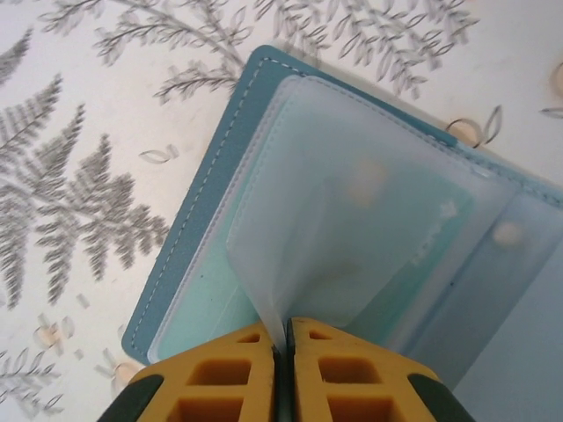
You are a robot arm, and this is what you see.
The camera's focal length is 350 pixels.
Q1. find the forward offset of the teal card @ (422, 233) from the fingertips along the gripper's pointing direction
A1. About 7 mm

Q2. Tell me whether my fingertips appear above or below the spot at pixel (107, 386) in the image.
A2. Above

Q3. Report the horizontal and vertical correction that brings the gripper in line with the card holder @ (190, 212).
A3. Left: 29 mm, then up: 25 mm

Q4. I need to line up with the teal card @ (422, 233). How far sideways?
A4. Right: 35 mm

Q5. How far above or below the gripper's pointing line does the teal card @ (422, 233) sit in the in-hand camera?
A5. Up: 28 mm

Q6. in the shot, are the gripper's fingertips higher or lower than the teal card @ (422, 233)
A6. Lower

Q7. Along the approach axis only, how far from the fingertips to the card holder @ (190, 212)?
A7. About 26 mm

